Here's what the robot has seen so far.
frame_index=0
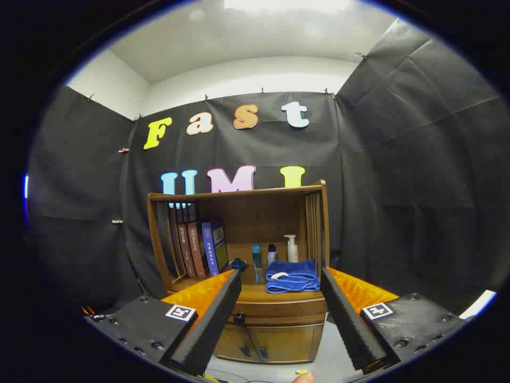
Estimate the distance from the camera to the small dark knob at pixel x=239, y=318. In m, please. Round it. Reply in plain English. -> The small dark knob at pixel x=239, y=318 appears at a camera distance of 0.40 m.
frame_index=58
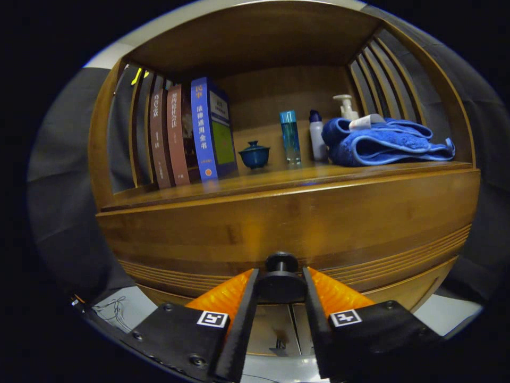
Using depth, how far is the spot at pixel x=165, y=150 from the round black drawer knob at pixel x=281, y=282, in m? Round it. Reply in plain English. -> The segment joining the spot at pixel x=165, y=150 and the round black drawer knob at pixel x=281, y=282 has a length of 0.35 m.
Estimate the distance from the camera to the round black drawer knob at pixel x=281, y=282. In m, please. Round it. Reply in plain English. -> Along the camera's viewing axis, the round black drawer knob at pixel x=281, y=282 is 0.10 m out.
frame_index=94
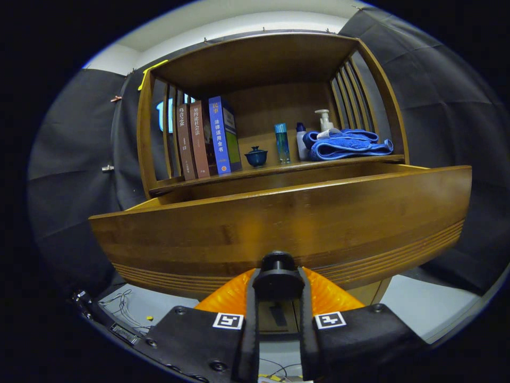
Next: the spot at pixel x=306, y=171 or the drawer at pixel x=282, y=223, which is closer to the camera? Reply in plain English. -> Between the spot at pixel x=306, y=171 and the drawer at pixel x=282, y=223, the one more in the foreground is the drawer at pixel x=282, y=223.
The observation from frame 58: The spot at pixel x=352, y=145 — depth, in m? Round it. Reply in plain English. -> The spot at pixel x=352, y=145 appears at a camera distance of 0.15 m.
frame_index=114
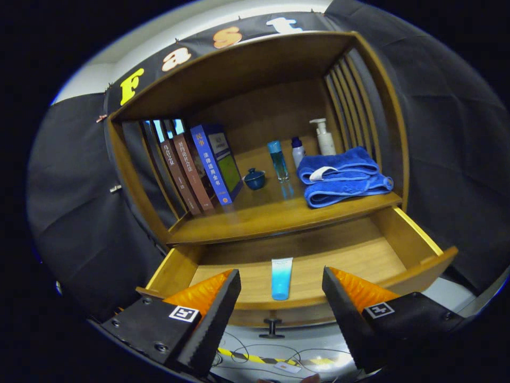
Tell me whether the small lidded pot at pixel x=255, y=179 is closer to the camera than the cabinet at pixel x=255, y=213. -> no
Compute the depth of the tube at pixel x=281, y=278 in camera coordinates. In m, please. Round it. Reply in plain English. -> The z-distance from the camera to the tube at pixel x=281, y=278 is 0.30 m.
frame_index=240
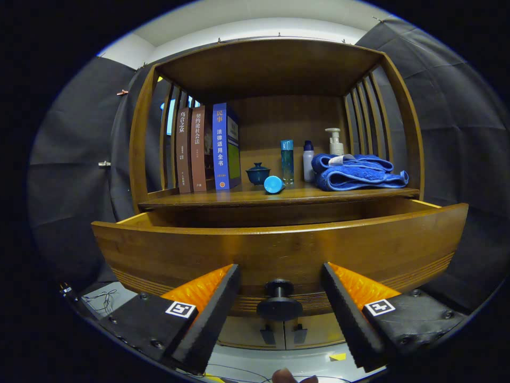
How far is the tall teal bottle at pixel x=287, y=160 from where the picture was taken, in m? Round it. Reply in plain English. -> The image puts the tall teal bottle at pixel x=287, y=160 at a depth of 0.48 m.
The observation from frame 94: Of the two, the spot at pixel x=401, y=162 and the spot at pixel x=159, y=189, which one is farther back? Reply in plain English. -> Of the spot at pixel x=401, y=162 and the spot at pixel x=159, y=189, the one farther from the camera is the spot at pixel x=159, y=189.
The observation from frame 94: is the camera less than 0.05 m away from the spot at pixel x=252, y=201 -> no
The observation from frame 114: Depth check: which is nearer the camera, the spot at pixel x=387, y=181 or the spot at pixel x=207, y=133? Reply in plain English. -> Looking at the spot at pixel x=387, y=181 and the spot at pixel x=207, y=133, the camera sits closer to the spot at pixel x=387, y=181.
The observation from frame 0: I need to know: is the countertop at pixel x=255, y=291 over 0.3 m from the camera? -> yes
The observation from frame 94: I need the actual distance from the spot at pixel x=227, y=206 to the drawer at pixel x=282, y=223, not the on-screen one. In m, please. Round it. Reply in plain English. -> A string stretched from the spot at pixel x=227, y=206 to the drawer at pixel x=282, y=223 would measure 0.04 m.
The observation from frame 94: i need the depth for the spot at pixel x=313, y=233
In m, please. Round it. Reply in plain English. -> Measured from the camera, the spot at pixel x=313, y=233 is 0.12 m away.
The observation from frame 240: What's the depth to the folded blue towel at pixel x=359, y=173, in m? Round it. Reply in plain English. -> The depth of the folded blue towel at pixel x=359, y=173 is 0.26 m.
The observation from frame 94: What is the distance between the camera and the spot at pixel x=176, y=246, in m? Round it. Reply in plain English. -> Looking through the camera, the spot at pixel x=176, y=246 is about 0.14 m away.
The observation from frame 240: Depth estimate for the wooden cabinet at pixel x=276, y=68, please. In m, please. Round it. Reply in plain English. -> The camera sees the wooden cabinet at pixel x=276, y=68 at a depth of 0.35 m.
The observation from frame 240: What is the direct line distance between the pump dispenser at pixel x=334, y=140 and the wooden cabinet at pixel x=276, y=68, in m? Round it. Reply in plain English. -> The real-world distance between the pump dispenser at pixel x=334, y=140 and the wooden cabinet at pixel x=276, y=68 is approximately 0.30 m.
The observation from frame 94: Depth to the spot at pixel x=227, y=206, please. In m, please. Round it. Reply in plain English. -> The spot at pixel x=227, y=206 is at a depth of 0.13 m.
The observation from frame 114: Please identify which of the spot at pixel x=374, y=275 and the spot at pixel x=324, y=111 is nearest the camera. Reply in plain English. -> Between the spot at pixel x=374, y=275 and the spot at pixel x=324, y=111, the one that comes first in depth is the spot at pixel x=374, y=275.
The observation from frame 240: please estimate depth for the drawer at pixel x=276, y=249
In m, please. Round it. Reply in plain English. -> The drawer at pixel x=276, y=249 has a depth from the camera of 0.14 m.
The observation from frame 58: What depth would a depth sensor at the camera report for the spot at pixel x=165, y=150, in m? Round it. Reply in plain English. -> In camera coordinates, the spot at pixel x=165, y=150 has a depth of 0.33 m.
